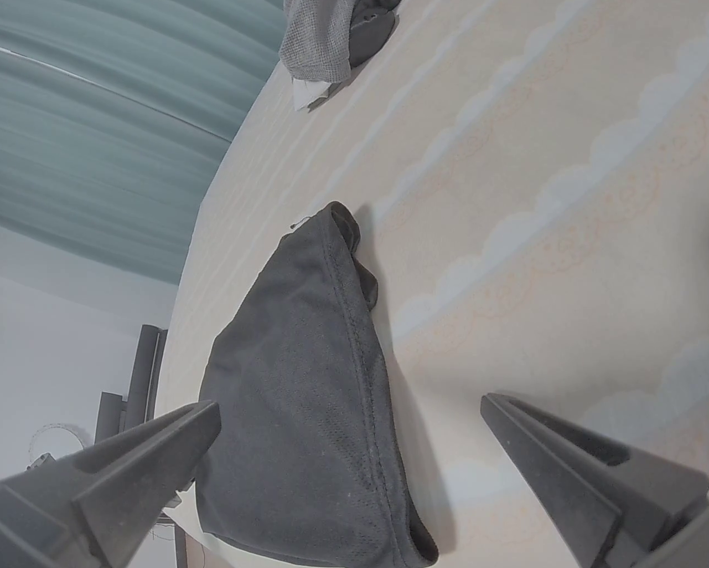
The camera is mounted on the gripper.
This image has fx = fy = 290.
Tell me how far into the scene pixel (562, 241) sits, measured from the camera. I need it in cm. Leave out the unit.
8.9

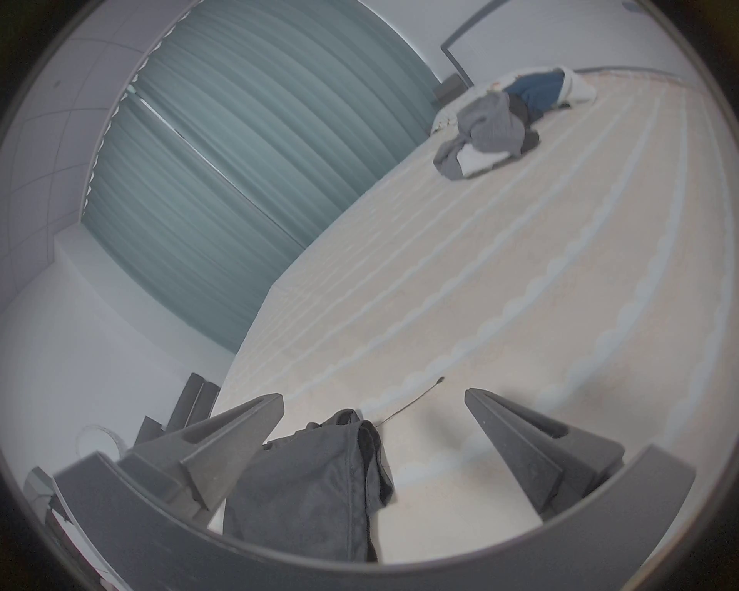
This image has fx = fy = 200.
Tell me how far into the scene pixel (269, 265) sits, measured from the camera. I need it in cm. Leave out the unit.
164.1

